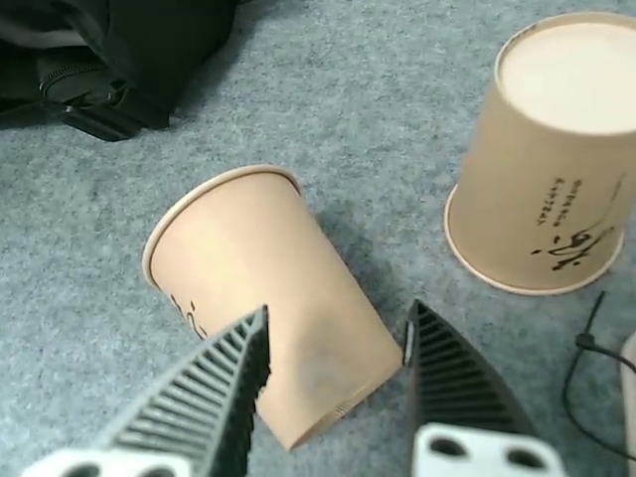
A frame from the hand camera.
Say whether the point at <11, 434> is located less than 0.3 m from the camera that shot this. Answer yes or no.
yes
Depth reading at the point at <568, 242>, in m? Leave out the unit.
0.167
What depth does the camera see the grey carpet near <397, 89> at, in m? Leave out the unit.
0.274
